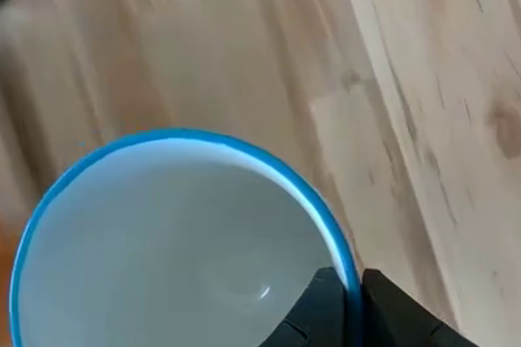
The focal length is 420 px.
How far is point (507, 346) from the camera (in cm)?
25.8
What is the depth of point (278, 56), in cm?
26.0
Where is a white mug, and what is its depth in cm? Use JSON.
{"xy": [181, 237], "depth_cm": 13.2}
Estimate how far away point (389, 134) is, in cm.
25.7
